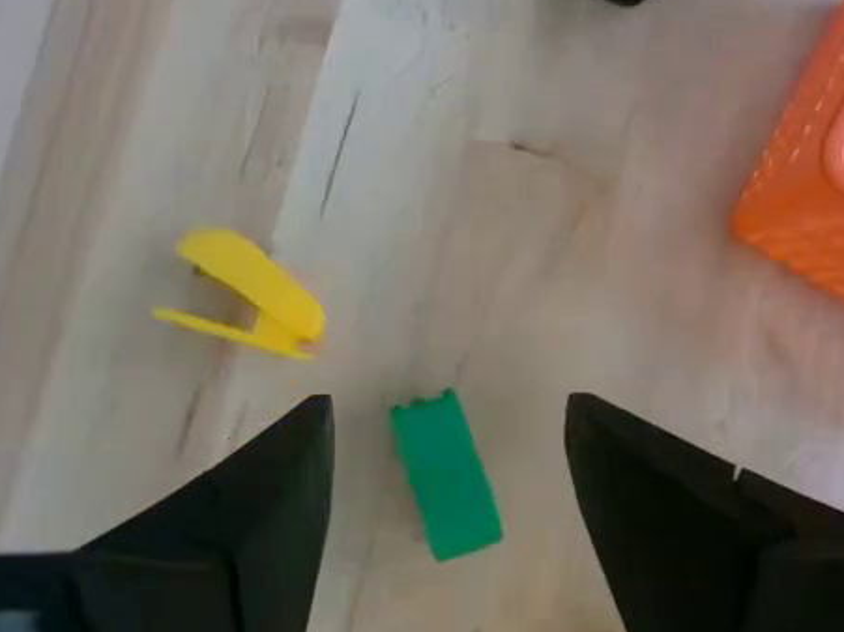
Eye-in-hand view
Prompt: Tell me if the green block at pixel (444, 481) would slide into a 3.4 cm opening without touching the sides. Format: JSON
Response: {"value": true}

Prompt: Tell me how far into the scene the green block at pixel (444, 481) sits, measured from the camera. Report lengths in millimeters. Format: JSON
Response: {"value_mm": 141}

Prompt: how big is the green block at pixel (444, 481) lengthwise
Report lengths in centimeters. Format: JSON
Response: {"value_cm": 3.7}

